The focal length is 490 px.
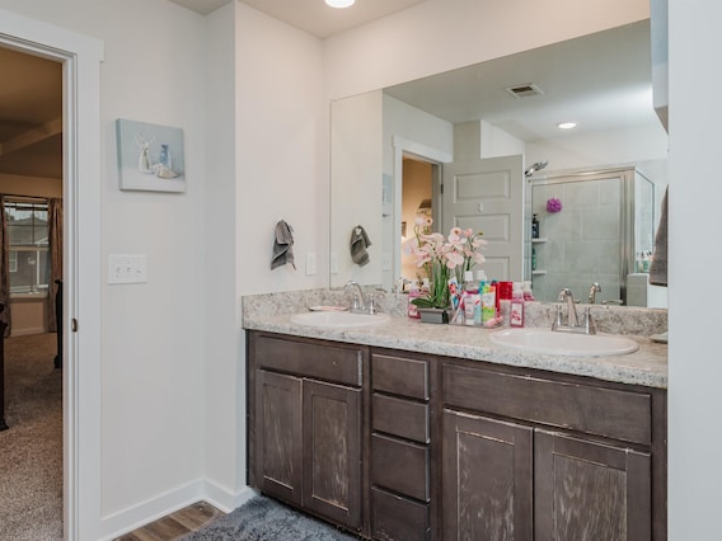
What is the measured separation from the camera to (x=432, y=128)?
2.42 metres

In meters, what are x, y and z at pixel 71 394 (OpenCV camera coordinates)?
(-1.19, 0.51, 2.03)

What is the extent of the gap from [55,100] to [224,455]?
341 centimetres

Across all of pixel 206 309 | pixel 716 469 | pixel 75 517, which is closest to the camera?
pixel 716 469

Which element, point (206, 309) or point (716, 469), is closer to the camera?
point (716, 469)

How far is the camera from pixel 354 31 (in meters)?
2.58

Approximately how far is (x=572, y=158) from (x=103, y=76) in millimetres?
2007

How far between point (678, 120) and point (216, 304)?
6.47ft

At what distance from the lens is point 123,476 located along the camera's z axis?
2.18m

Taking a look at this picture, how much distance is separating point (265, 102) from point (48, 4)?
926 millimetres

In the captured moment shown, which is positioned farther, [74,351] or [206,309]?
[206,309]

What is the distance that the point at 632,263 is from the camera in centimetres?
190

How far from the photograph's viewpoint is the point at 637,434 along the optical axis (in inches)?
52.4

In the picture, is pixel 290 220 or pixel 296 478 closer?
pixel 296 478

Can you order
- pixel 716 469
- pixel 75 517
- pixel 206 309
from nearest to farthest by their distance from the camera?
pixel 716 469 → pixel 75 517 → pixel 206 309

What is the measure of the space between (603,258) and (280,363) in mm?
1439

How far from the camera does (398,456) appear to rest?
184 cm

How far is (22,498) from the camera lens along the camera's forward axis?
2.41 m

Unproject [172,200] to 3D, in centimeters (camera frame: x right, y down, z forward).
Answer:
(-89, -33, 233)

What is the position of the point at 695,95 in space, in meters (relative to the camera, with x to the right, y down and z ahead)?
(0.82, -0.43, 1.20)

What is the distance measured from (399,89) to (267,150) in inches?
28.6

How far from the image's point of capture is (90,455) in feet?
6.75

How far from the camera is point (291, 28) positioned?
2.55 meters
